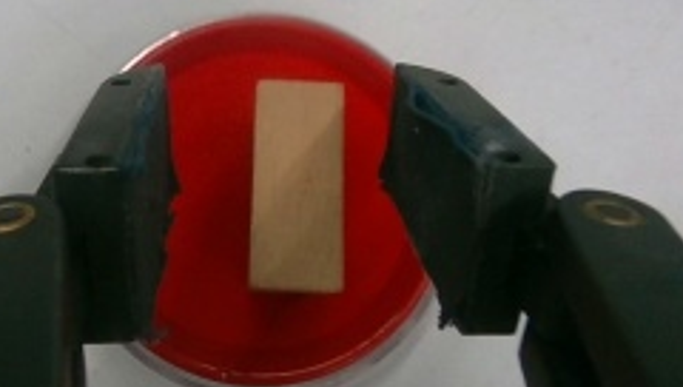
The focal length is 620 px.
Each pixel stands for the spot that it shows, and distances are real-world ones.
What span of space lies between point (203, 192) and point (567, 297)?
75 mm

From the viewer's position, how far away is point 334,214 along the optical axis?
10.3 centimetres

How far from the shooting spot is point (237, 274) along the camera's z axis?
122mm

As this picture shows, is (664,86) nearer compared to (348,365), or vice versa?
(348,365)

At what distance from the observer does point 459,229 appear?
8.5cm

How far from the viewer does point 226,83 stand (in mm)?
130

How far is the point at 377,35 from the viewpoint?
15.1 centimetres

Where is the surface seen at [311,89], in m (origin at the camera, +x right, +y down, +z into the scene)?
(-0.005, -0.018, 0.106)

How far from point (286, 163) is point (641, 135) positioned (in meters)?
0.10

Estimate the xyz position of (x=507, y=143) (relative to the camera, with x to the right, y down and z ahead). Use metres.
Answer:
(0.021, -0.006, 0.082)

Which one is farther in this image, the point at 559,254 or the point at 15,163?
the point at 15,163

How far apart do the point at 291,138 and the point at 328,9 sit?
0.06 m

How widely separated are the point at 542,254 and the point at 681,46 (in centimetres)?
11.1

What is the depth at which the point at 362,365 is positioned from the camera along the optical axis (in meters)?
0.14

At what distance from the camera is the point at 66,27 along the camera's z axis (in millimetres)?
139

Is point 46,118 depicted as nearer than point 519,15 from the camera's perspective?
Yes

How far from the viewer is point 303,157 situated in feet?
0.34
